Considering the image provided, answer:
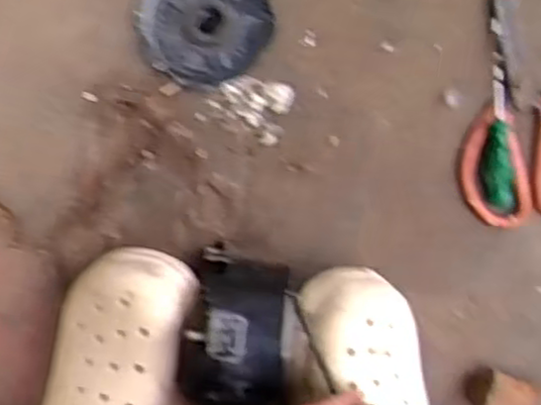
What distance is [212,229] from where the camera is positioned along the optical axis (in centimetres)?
56.0

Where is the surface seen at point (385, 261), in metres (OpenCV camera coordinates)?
(0.093, 0.048, 0.575)

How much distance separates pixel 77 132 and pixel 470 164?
1.022 feet

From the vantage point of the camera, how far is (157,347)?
18.88 inches

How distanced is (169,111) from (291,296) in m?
0.18

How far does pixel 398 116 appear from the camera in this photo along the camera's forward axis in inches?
22.58

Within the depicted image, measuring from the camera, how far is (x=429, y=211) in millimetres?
578

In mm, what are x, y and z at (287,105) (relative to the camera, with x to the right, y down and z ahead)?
(14, -77, 569)

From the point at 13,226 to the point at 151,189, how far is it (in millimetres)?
110

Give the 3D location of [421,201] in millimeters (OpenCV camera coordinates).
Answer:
(123, -1, 578)

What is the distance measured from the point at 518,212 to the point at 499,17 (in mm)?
158

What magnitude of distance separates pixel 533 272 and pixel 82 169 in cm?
37.2

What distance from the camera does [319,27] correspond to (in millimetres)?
570

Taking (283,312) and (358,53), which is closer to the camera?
(283,312)

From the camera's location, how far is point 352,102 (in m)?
0.57

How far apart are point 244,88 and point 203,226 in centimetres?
11.4

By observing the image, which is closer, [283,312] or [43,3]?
[283,312]

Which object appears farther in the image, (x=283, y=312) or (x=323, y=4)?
(x=323, y=4)

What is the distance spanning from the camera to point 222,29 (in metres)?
0.56

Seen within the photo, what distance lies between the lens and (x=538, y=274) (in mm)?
582

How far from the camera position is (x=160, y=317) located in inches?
18.75
